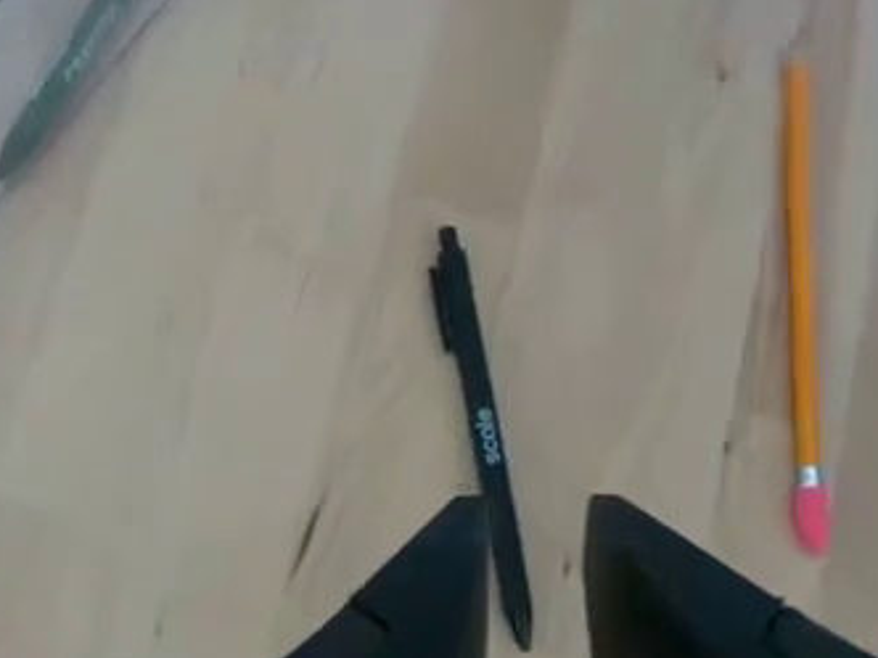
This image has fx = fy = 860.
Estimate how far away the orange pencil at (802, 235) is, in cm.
33.9
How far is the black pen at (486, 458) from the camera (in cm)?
29.3
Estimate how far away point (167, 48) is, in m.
0.29
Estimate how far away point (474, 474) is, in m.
0.29
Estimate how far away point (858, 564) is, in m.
0.32
